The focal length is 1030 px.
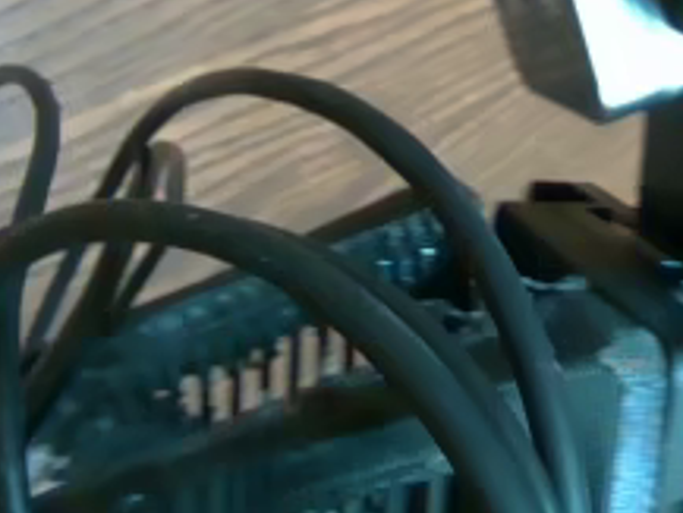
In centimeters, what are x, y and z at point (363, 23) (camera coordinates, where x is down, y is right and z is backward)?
(-10.4, 1.1, -46.8)

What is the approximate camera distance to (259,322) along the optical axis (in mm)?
157

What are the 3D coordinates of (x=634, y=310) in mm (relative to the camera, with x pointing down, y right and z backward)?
(7, 37, -125)

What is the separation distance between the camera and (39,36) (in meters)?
0.39

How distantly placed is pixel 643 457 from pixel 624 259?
4.1cm

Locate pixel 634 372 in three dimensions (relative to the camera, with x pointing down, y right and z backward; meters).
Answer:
(0.013, 0.033, -0.113)

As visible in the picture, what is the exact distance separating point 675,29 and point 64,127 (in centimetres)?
29.7

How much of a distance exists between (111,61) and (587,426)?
321mm

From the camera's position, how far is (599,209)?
0.576ft

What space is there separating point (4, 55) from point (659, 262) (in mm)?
289

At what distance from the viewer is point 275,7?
44.1 centimetres

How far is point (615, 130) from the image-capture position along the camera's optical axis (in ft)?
1.85

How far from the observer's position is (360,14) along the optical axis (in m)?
0.47

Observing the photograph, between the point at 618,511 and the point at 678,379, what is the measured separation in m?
0.02

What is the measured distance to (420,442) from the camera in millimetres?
118

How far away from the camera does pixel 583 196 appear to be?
0.19 meters

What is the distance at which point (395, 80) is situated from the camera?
0.47 metres
